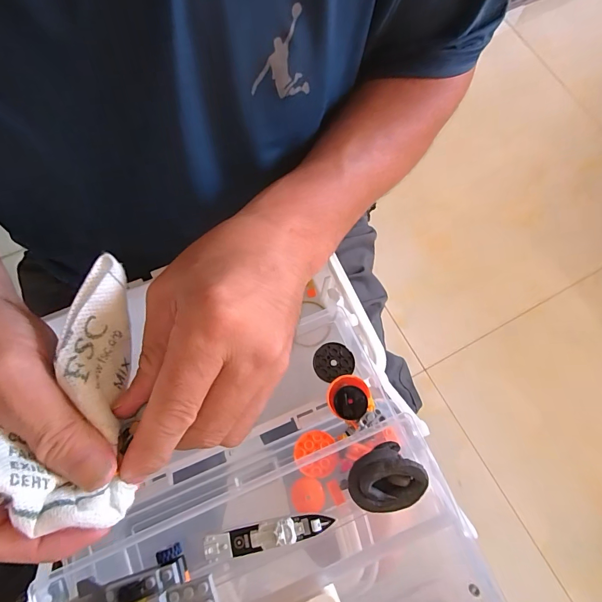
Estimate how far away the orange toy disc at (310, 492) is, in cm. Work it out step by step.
Opposite edges: (307, 476), (307, 513)
Real span ≈ 2.6 cm
Apparent span = 513 − 476 = 37 px
Focal length ≈ 360 px
Distance from the camera = focal length × real span ÷ apparent span = 360 × 2.6 ÷ 37 = 25.3 cm
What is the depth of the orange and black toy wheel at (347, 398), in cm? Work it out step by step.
Opposite edges: (327, 401), (373, 401)
Real span ≈ 3.3 cm
Apparent span = 373 − 327 = 46 px
Distance from the camera = focal length × real span ÷ apparent span = 360 × 3.3 ÷ 46 = 25.8 cm
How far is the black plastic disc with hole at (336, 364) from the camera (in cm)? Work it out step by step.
Opposite edges: (312, 362), (355, 362)
Real span ≈ 3.3 cm
Apparent span = 355 − 312 = 43 px
Distance from the camera = focal length × real span ÷ apparent span = 360 × 3.3 ÷ 43 = 27.6 cm
